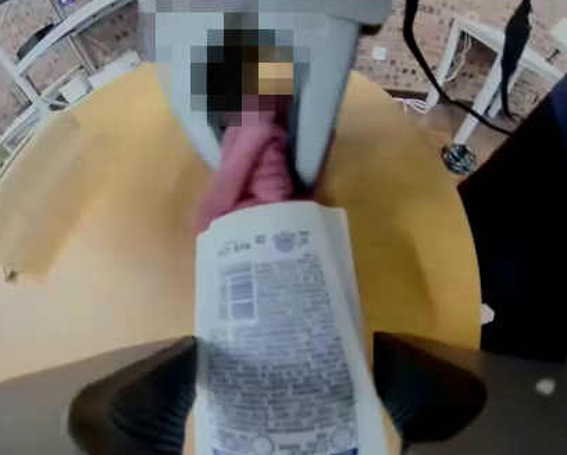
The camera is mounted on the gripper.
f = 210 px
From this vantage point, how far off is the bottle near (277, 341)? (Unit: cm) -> It's about 6.1 cm away.
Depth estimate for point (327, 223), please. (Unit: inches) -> It's about 3.3 in away.
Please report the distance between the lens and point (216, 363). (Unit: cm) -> About 6.4 cm from the camera.
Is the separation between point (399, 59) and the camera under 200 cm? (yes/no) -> Yes
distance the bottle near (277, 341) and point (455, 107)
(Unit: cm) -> About 229.4 cm apart.
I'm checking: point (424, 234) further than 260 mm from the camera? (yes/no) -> No
